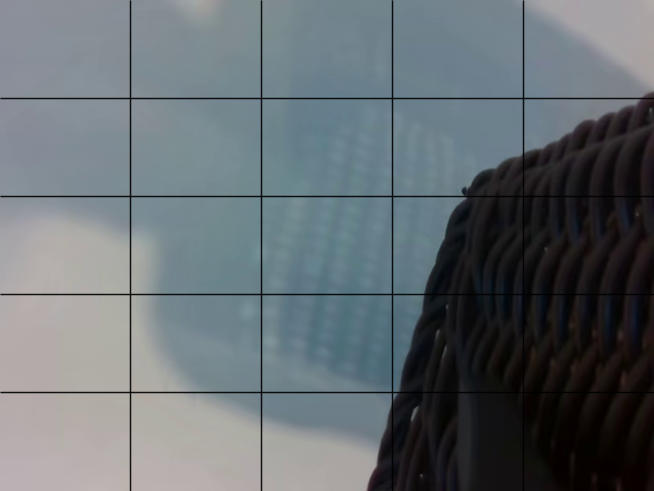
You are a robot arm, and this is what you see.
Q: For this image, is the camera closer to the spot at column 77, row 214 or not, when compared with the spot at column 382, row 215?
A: Yep
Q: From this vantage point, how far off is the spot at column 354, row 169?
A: 207 millimeters
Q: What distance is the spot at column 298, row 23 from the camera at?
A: 201 millimeters
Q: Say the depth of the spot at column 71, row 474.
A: 165 millimeters
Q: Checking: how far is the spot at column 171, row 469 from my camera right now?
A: 177 millimeters
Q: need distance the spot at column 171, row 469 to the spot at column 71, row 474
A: 30 millimeters
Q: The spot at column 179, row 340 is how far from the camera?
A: 180 millimeters
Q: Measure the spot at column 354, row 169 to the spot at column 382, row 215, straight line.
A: 22 millimeters
